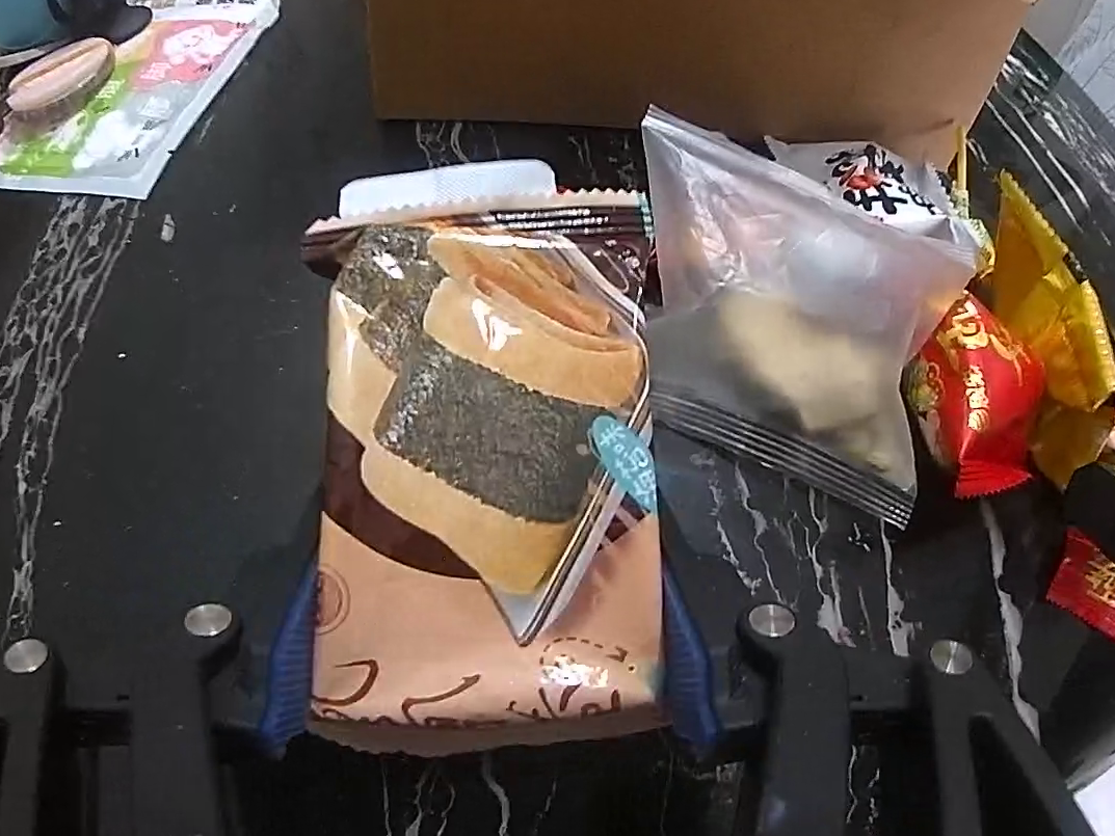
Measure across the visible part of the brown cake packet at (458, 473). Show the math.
Physical span ≈ 5.1 cm
Endpoints: (326, 475), (652, 471)
Span in pixels = √((652 - 326)² + (475 - 471)²) = 326 px
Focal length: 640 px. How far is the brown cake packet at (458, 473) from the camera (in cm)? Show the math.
Depth = focal length × physical span / span in pixels = 640 × 5.1 / 326 = 10.0 cm
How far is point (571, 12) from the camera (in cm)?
16.8
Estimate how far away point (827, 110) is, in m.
0.190
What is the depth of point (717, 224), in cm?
12.3
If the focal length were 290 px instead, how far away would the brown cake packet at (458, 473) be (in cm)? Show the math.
Depth = focal length × physical span / span in pixels = 290 × 5.1 / 326 = 4.5 cm
